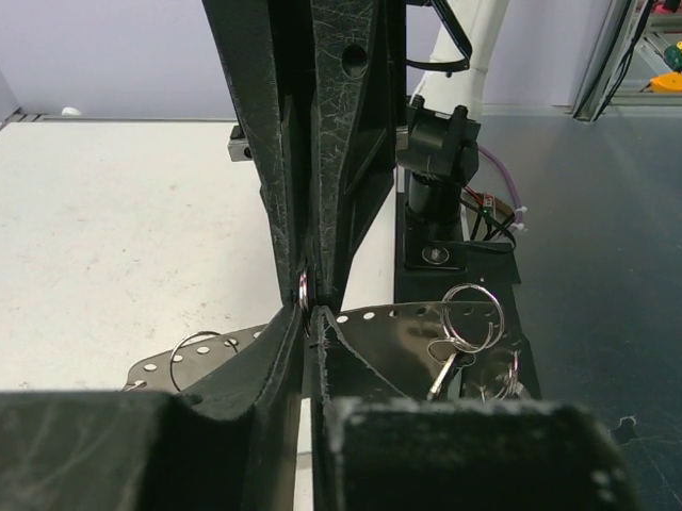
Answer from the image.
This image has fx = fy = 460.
The camera's distance to the point at column 182, row 330 comes out to 18.8 inches.
Looking at the point at column 103, row 419 and the point at column 75, row 240, what sits nearer the lens is the point at column 103, row 419.
Measured in 3D, the distance from the point at column 274, row 22 to the point at column 182, row 330 is 15.7 inches.
A straight line from the point at column 593, row 456 to the point at column 75, row 240 would be 26.1 inches long.
The point at column 611, row 27 and the point at column 482, row 134 sit about 8.6 inches from each other.
Looking through the camera, the point at column 593, row 456 is about 1.2 inches away.
